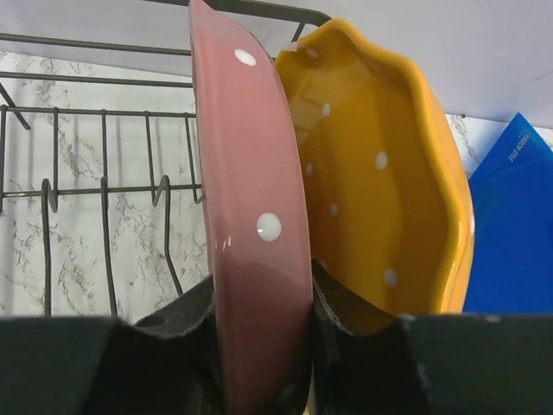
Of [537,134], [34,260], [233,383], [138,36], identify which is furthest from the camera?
[537,134]

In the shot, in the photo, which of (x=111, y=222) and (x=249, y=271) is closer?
(x=249, y=271)

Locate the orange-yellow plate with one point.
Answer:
[380, 173]

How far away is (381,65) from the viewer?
0.12 metres

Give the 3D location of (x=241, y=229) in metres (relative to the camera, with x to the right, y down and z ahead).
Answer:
(-0.008, 0.005, 0.082)

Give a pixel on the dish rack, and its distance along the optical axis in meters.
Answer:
(104, 112), 0.265 meters

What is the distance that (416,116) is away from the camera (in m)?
0.11

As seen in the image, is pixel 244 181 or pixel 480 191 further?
pixel 480 191

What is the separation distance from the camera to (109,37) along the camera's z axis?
0.819 feet

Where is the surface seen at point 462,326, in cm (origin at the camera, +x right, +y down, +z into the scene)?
(1.9, 1.2, 3.3)

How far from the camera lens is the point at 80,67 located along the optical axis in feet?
0.89

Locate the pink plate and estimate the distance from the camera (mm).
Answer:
(255, 216), 85 mm

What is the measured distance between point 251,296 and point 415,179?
0.214 feet

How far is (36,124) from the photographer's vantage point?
0.816ft

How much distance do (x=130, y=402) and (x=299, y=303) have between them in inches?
2.16

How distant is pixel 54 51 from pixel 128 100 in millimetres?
62

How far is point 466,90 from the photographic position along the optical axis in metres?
0.36

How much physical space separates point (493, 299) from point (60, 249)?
385 millimetres

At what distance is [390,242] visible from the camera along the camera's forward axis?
0.389 ft

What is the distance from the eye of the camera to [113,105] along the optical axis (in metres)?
0.27
